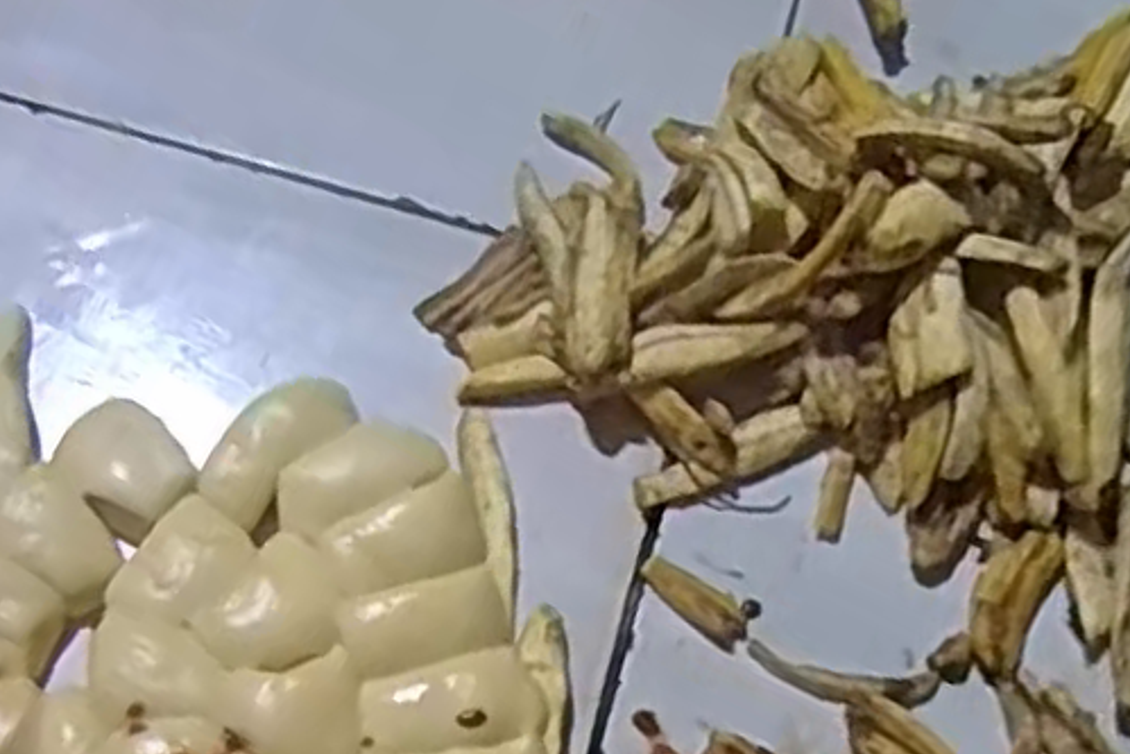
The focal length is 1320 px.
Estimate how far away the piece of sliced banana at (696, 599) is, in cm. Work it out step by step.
Edge pixels: (642, 568), (747, 636)
Physical size ≈ 4.0 cm
Size in pixels = sqrt((747 - 642)^2 + (636 - 568)^2) = 125 px
Distance from the camera = focal length * physical size / size in pixels = 1320 * 4.0 / 125 = 42.2 cm
